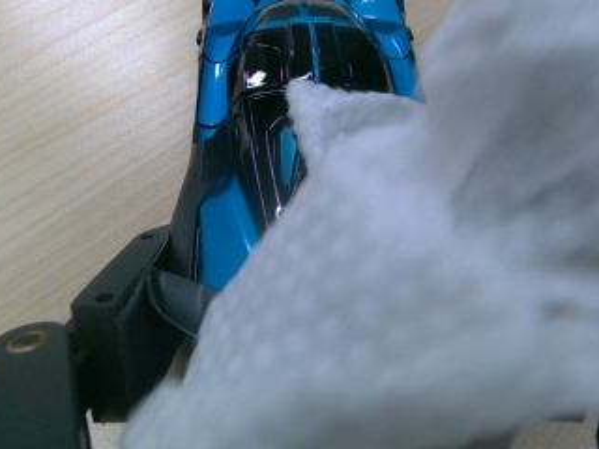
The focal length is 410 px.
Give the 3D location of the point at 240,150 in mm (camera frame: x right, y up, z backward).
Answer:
(-13, 16, -86)

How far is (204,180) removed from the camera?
0.277 feet

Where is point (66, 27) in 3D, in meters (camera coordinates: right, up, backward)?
(-0.095, 0.080, -0.160)

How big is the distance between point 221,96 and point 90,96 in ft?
0.23

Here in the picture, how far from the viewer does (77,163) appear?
0.412 feet

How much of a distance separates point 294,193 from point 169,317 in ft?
0.11

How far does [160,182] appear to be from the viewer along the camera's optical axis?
0.12 meters

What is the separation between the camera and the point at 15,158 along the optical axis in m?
0.13

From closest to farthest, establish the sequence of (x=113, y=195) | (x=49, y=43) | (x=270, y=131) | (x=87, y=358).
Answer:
(x=87, y=358)
(x=270, y=131)
(x=113, y=195)
(x=49, y=43)

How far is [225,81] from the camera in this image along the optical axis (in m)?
0.10

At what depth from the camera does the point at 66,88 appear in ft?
0.47

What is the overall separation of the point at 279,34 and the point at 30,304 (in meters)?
0.09

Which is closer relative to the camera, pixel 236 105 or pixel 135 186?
pixel 236 105

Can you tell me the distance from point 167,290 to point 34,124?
0.10 metres

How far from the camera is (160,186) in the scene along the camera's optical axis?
4.82 inches

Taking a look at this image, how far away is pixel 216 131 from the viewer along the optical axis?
0.09 m

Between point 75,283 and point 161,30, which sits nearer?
point 75,283

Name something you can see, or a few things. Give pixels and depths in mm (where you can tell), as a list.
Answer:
- white wipe (450, 281)
- glossy blue toy car (261, 122): 87 mm
